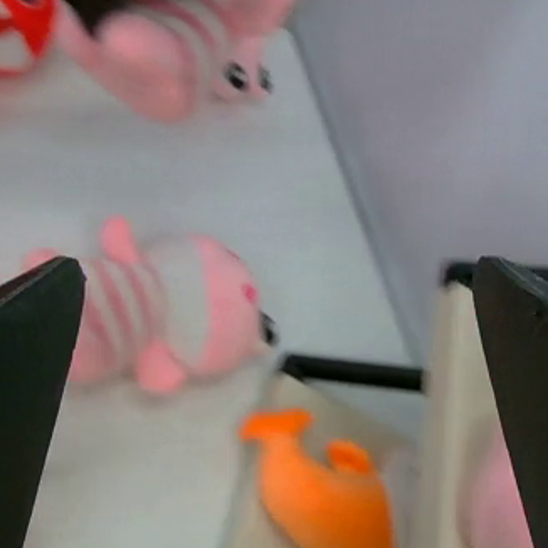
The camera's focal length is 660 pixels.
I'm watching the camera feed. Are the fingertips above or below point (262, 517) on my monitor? Above.
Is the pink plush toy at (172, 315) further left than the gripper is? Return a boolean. True
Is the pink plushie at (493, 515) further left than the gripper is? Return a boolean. False
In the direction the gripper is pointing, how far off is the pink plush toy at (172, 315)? 15.6 centimeters.
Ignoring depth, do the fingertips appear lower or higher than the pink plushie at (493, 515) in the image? Higher.
